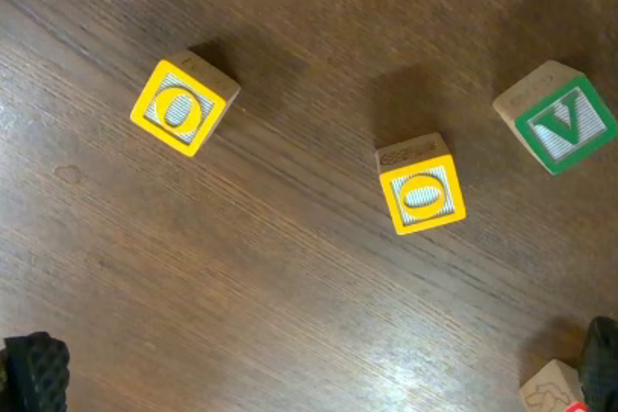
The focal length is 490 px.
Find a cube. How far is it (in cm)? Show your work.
Location: (417, 167)
Edge pixels: (409, 139), (431, 228)
Size in the image = √((431 − 409)² + (228 − 139)²) = 92 px
Physical size ≈ 4.0 cm
Distance from the camera = focal length × physical size ÷ size in the image = 490 × 4.0 ÷ 92 = 21.3 cm
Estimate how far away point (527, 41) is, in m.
0.205
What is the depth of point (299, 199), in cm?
24.2
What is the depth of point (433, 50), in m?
0.210
